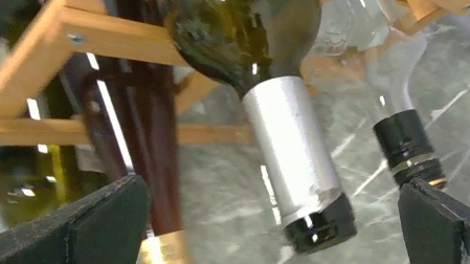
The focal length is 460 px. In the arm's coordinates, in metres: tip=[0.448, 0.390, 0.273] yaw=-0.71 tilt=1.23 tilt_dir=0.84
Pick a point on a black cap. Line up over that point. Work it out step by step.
Black cap: at (323, 229)
Spot straight below the gripper: (272, 207)
Offset right in the image ≈ 0.019 m
Offset up in the image ≈ -0.010 m
Image right, in the arm's axes = (cos(yaw), sin(yaw)) = (cos(-0.71), sin(-0.71)) = (0.758, -0.652)
Image up, in the arm's axes = (-sin(yaw), cos(yaw)) = (0.652, 0.758)
Move = offset right × image right + offset up × image up = 0.019 × (0.758, -0.652) + (-0.010) × (0.652, 0.758) = (0.008, -0.020) m
Target = tip + move = (0.448, 0.390) + (0.008, -0.020) = (0.456, 0.370) m
Distance to move = √(0.008² + (-0.020)²) = 0.022 m
Lined up before moving (within 0.02 m)? 0.022 ≥ 0.02, so no
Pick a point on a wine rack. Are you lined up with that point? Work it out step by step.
Wine rack: at (71, 27)
Spot straight below the gripper: (272, 207)
Offset right in the image ≈ -0.088 m
Offset up in the image ≈ 0.075 m
Image right, in the arm's axes = (cos(yaw), sin(yaw)) = (cos(-0.71), sin(-0.71)) = (0.758, -0.652)
Image up, in the arm's axes = (-sin(yaw), cos(yaw)) = (0.652, 0.758)
Move = offset right × image right + offset up × image up = -0.088 × (0.758, -0.652) + 0.075 × (0.652, 0.758) = (-0.018, 0.114) m
Target = tip + move = (0.448, 0.390) + (-0.018, 0.114) = (0.430, 0.504) m
Distance to move = √((-0.018)² + 0.114²) = 0.115 m
Lined up (within 0.02 m)? 0.115 ≥ 0.02, so no
